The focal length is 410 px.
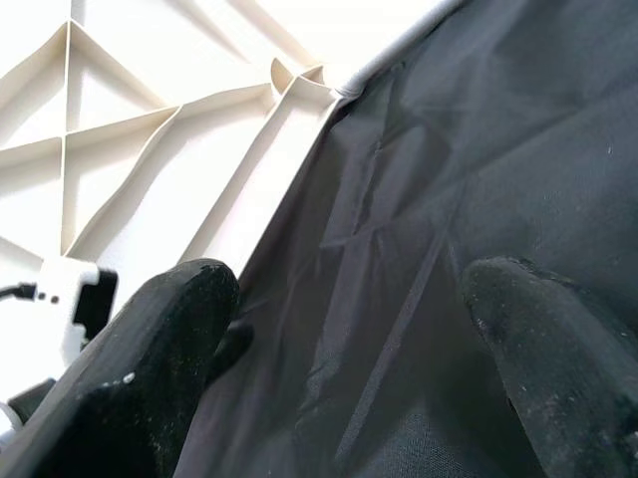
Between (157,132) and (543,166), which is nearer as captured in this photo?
(543,166)

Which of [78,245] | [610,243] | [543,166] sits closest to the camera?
[610,243]

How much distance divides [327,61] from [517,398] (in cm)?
49.1

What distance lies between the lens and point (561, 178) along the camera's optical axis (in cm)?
14.4

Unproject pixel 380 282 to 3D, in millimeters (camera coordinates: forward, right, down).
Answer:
(214, 32, 25)

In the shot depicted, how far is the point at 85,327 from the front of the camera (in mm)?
242

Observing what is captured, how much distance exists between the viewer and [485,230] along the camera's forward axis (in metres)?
0.165

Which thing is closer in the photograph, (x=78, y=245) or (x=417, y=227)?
(x=417, y=227)

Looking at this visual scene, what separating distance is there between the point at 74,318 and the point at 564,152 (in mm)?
264

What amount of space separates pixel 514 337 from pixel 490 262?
0.68 inches

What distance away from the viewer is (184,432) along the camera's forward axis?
74mm

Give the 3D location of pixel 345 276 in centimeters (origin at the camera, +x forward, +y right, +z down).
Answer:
(25.1, 1.6, 2.6)

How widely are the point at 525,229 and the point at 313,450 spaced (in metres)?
0.141

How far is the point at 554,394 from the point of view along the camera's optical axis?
6.9 centimetres

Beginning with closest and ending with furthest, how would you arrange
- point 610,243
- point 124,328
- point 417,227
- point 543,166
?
point 124,328, point 610,243, point 543,166, point 417,227

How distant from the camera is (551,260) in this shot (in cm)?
13.1

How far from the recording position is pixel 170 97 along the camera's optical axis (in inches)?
17.02

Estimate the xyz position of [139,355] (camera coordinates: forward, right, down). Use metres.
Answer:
(0.061, -0.027, 0.018)

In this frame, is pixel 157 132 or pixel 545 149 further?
pixel 157 132

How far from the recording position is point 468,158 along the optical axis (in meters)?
0.203

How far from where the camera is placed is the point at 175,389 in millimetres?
68

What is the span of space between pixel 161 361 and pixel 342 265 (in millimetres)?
203
